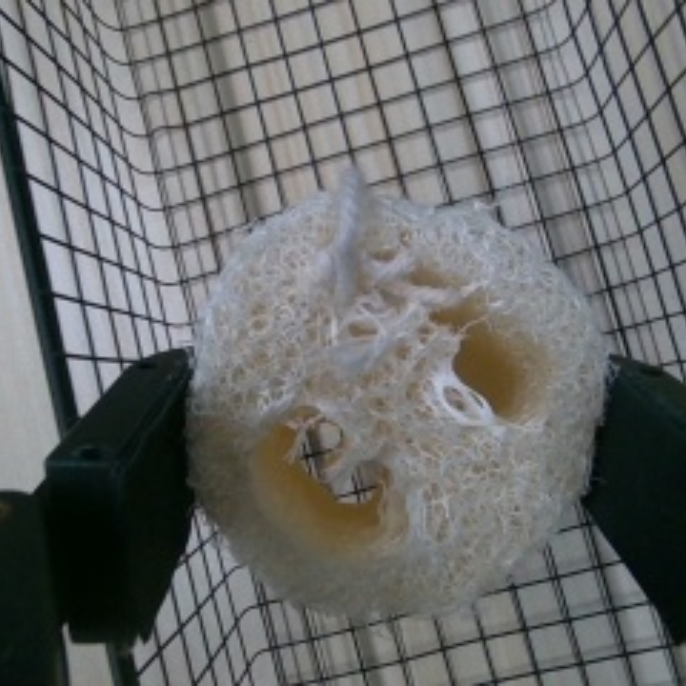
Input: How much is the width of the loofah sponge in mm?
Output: 56
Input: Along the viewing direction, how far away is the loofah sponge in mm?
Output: 81
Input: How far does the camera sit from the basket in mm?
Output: 195
